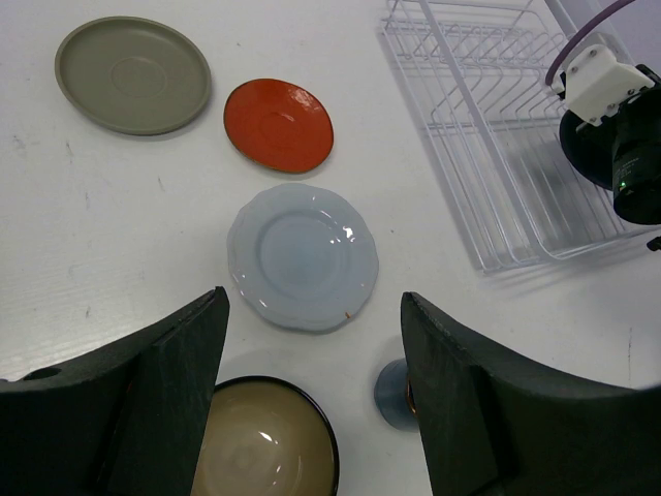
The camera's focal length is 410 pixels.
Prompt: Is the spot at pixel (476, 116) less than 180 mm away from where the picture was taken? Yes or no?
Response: no

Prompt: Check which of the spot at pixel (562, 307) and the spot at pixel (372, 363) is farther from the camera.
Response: spot at pixel (562, 307)

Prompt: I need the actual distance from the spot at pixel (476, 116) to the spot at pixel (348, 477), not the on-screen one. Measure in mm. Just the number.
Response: 361

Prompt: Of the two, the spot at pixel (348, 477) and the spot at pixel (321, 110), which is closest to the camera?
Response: spot at pixel (348, 477)

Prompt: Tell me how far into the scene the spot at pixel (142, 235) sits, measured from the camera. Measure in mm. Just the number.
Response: 366

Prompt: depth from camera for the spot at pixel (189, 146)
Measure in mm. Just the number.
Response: 410

